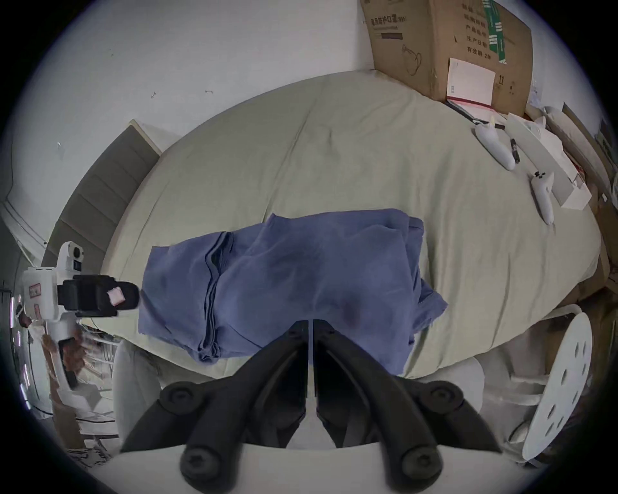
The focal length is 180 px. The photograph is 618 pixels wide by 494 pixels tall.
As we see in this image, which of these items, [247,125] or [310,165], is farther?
[247,125]

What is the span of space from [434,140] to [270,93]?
0.826 meters

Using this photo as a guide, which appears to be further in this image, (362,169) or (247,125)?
(247,125)

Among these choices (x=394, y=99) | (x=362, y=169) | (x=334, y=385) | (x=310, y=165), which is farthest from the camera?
(x=394, y=99)

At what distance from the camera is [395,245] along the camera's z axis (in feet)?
0.491

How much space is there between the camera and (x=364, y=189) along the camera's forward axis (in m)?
0.239

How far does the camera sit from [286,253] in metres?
0.205

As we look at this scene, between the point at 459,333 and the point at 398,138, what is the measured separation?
0.328 meters

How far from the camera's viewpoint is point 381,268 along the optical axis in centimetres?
15.0

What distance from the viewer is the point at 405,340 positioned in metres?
0.130

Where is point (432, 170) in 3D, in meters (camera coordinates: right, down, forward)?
(0.191, -0.119, 0.226)

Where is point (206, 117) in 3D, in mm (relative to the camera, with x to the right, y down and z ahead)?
(-631, -803, 827)

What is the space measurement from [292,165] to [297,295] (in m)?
0.233

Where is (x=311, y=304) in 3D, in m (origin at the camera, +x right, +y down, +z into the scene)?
(0.002, 0.054, 0.168)

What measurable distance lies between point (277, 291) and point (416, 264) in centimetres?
14.6

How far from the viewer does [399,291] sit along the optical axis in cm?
14.2

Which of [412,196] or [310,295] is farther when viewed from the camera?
[412,196]

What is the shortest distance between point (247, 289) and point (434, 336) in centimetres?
20.8

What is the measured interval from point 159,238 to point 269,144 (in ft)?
1.141

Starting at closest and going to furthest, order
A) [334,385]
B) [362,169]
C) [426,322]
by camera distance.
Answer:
1. [334,385]
2. [426,322]
3. [362,169]

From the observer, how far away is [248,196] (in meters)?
0.299

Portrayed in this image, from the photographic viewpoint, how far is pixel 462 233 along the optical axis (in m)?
0.174

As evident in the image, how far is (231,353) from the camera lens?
0.580ft
